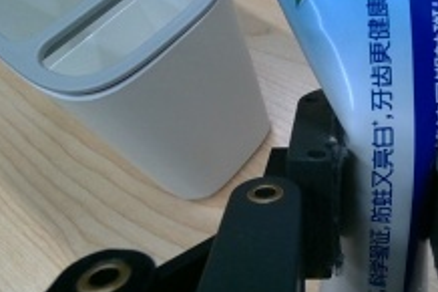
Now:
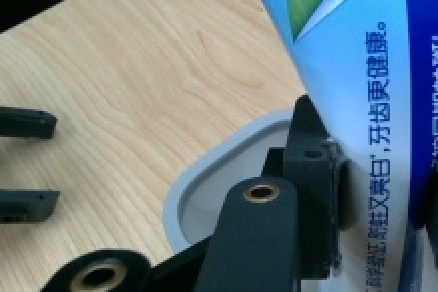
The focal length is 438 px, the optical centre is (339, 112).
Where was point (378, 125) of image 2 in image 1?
moved
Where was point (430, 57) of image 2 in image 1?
moved
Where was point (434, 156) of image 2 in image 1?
on the gripper
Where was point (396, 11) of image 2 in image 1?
moved
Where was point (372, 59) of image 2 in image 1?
moved
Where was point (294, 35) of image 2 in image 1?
moved
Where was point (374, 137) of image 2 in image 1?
moved
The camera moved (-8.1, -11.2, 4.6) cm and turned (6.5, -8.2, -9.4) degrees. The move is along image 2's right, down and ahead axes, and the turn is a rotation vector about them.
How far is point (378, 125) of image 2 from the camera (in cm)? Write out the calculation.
In image 1: it moved, so can't triangulate
Estimated depth: about 8.0 cm
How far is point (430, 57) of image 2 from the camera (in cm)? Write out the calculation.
In image 1: it moved, so can't triangulate
Estimated depth: about 7.5 cm
